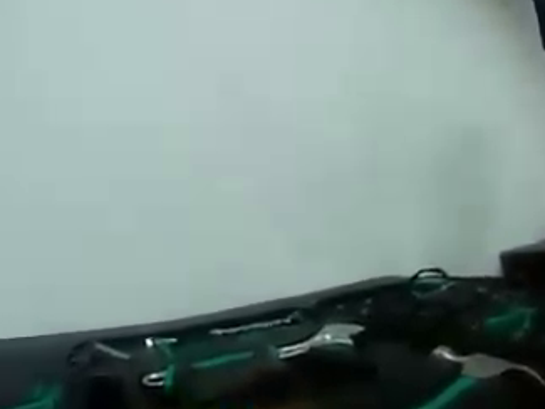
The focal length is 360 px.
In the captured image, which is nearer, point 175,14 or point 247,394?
point 247,394

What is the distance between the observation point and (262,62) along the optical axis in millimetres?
759

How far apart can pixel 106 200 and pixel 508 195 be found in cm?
144.2

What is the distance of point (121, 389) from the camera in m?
0.196

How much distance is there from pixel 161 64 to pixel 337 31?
0.501 m

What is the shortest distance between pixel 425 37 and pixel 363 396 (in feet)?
4.121

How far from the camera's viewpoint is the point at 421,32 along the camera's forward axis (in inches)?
42.64

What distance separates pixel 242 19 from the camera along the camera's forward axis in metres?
0.748

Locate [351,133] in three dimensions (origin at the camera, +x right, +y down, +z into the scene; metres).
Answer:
(0.194, -0.179, 0.855)

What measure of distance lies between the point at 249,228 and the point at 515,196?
1.248m

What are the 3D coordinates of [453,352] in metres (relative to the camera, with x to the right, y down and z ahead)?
(0.134, 0.102, 0.218)

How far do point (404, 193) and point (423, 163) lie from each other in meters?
0.136

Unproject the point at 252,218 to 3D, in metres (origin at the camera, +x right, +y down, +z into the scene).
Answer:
(-0.040, 0.028, 0.701)

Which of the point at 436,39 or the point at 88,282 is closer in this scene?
the point at 88,282

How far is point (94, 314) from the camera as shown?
53.1cm

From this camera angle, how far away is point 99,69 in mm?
585

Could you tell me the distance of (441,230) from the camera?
3.293ft

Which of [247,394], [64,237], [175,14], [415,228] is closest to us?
[247,394]

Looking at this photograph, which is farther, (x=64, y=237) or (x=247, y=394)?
(x=64, y=237)

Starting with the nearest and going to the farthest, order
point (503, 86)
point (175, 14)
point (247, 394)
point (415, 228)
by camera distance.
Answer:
1. point (247, 394)
2. point (175, 14)
3. point (415, 228)
4. point (503, 86)

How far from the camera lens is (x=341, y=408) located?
0.162 meters

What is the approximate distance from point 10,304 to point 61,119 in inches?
13.06

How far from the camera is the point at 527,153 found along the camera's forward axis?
4.626ft
